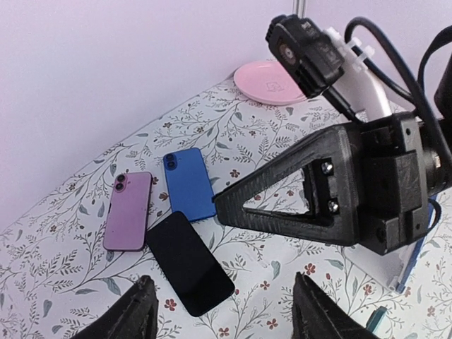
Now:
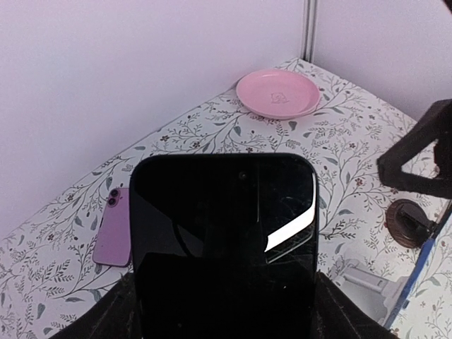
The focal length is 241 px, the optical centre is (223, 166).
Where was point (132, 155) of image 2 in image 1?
[135, 141]
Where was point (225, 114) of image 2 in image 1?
[225, 102]
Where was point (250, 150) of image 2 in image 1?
[253, 133]
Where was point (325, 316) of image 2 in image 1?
on the gripper
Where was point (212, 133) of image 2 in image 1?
[214, 118]
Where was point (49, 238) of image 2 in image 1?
[52, 229]
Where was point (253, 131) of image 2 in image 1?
[253, 116]
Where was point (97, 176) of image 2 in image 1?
[99, 164]
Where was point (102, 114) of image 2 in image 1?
[107, 99]
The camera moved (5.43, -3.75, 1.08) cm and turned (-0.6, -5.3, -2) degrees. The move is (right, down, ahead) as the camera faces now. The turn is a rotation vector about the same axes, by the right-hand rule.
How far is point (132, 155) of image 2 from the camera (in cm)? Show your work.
Same point in image 1: (135, 141)
Lens distortion: too large to triangulate
Estimated depth: about 48.0 cm
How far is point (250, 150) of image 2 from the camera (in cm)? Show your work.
Same point in image 1: (253, 133)
Lens distortion: small
Without the rotation = (253, 133) rotated by (0.6, 5.3, 2) degrees = (277, 131)
Disparity in x = 277 - 250 = 27 px
Pixels from centre = 277 - 223 = 54 px
Depth = (focal length * move right - pixels from centre * move ahead) / disparity = (241 * 5.43 - 54 * 1.08) / 27 = (1308.63 - 58.32) / 27 = 1250.31 / 27 = 46.3 cm
